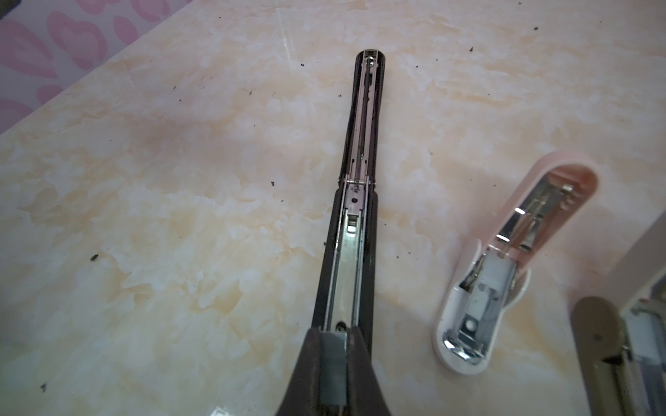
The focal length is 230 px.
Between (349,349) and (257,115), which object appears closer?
(349,349)

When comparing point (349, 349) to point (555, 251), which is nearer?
point (349, 349)

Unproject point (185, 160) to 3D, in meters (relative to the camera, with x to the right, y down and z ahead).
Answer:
(-0.133, -0.041, 0.213)

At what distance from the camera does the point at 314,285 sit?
15.1 cm

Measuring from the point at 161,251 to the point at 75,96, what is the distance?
0.26m

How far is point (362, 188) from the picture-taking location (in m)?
0.15

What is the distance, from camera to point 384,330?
13.6 centimetres

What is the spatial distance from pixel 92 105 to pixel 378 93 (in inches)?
12.63

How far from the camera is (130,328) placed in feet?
0.49

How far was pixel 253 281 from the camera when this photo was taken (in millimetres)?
156

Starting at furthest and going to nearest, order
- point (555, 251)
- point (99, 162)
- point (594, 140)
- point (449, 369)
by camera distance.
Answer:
point (99, 162), point (594, 140), point (555, 251), point (449, 369)

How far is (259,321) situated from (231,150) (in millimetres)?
143

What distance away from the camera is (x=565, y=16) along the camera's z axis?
0.876 ft

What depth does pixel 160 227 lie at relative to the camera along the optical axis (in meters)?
0.18

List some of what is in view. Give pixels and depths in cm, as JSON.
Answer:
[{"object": "olive stapler", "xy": [605, 360], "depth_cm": 11.1}, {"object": "grey staple strip", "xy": [335, 371], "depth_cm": 7.6}, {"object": "black stapler", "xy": [360, 151], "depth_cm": 16.6}, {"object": "pink-and-white stapler", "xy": [505, 252], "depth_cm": 12.6}]

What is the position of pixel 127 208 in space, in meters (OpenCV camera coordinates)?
(-0.169, 0.000, 0.193)

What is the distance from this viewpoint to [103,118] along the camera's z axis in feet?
0.83

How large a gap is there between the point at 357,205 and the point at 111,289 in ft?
0.59
